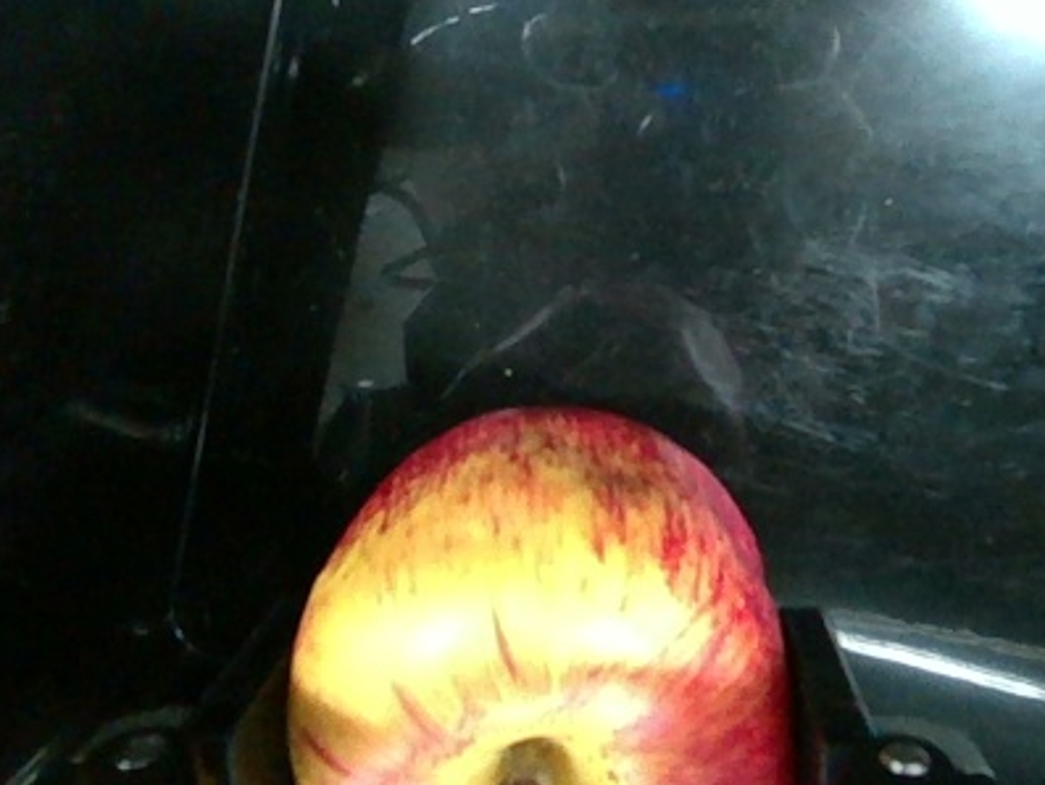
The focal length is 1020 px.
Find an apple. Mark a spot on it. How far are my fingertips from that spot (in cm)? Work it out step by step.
Where the fingertips would meet: at (549, 682), depth: about 16.4 cm
Apple: at (543, 717), depth: about 12.5 cm
Ahead = object depth - fingertip depth = 12.5 - 16.4 = -3.9 cm
Right of the fingertips: about 0.2 cm
Down from the fingertips: about -1.1 cm
Total distance = sqrt(ahead^2 + right^2 + down^2) = sqrt((-3.9)^2 + 0.2^2 + (-1.1)^2) = 4.1 cm
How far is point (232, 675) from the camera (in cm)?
13.2
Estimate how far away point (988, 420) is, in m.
0.180
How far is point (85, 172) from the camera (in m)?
0.153
